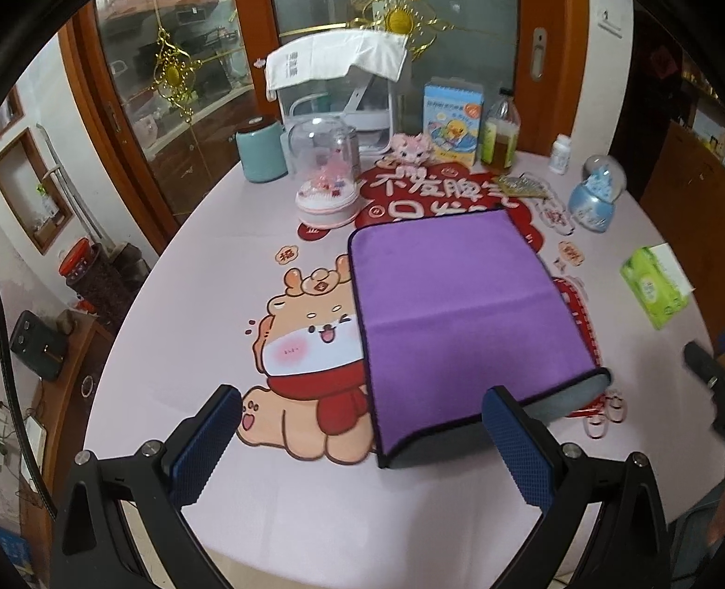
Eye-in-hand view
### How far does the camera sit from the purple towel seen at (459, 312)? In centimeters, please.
33.5cm

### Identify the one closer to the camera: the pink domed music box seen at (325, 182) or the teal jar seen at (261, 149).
the pink domed music box

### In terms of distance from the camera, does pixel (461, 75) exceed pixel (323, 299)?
yes

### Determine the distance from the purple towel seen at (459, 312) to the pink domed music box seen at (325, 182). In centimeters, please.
27.0cm

